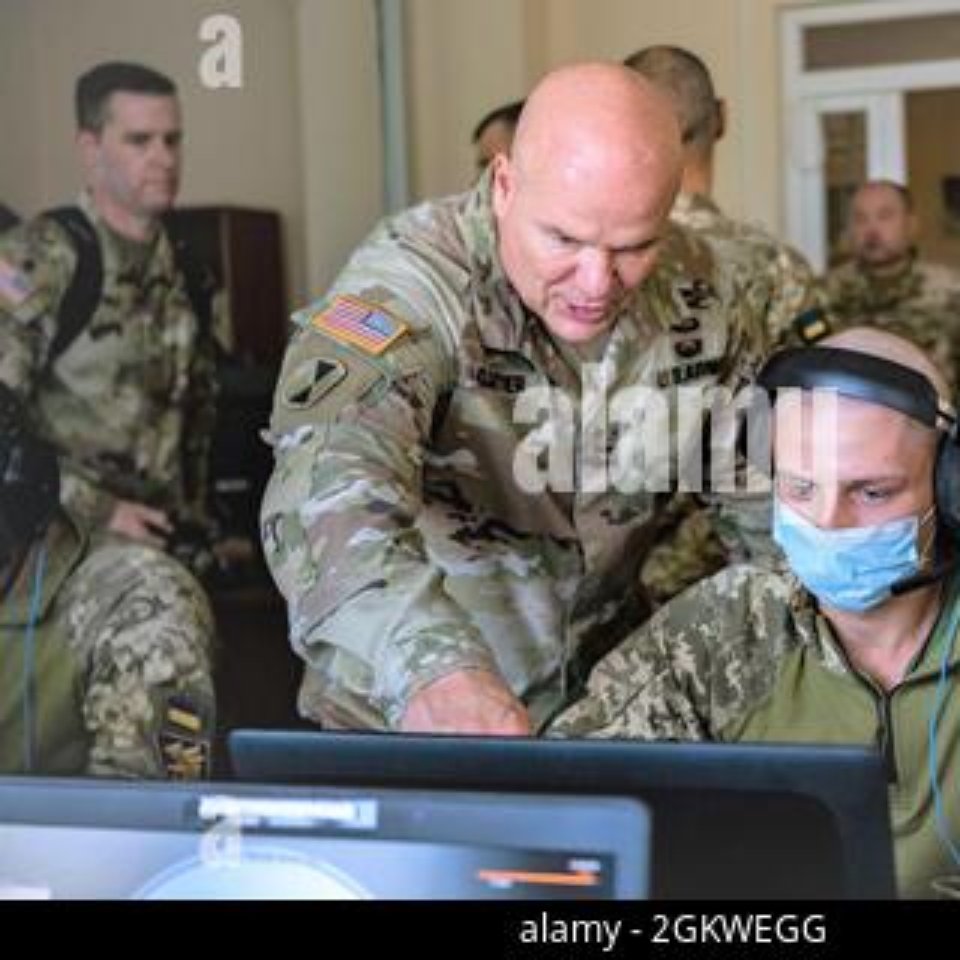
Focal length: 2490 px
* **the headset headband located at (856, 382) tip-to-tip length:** 0.18 meters
